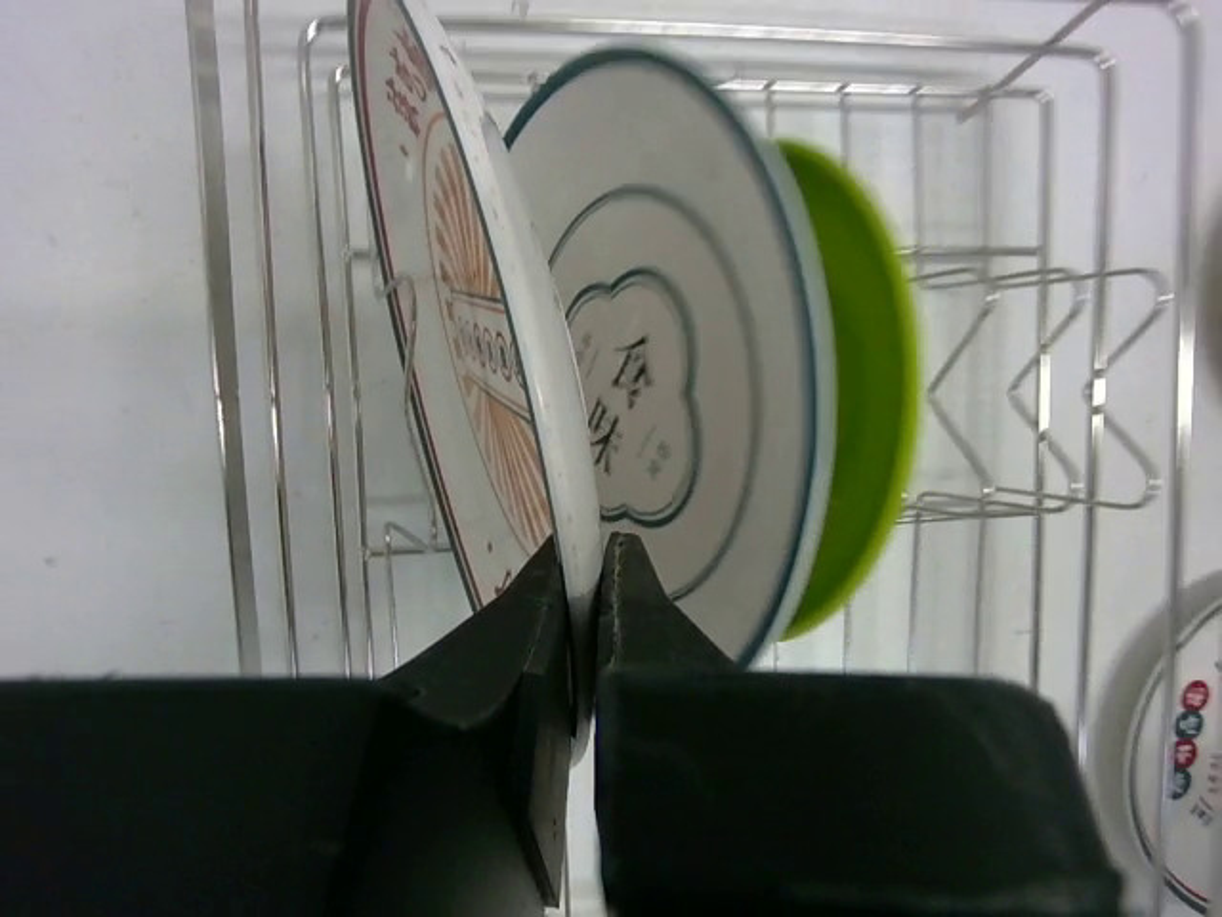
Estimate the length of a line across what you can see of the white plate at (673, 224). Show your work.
Actual span ≈ 12.4 cm
Edge pixels: (625, 49), (773, 638)
Apparent span = sqrt((773 - 625)^2 + (638 - 49)^2) = 607 px
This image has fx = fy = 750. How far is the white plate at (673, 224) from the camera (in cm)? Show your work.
Distance = focal length * actual span / apparent span = 750 * 12.4 / 607 = 15.3 cm
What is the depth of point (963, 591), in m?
0.336
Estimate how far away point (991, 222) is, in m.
0.318
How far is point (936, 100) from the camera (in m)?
0.308
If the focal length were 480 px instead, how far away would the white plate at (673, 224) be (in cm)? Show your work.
Distance = focal length * actual span / apparent span = 480 * 12.4 / 607 = 9.8 cm
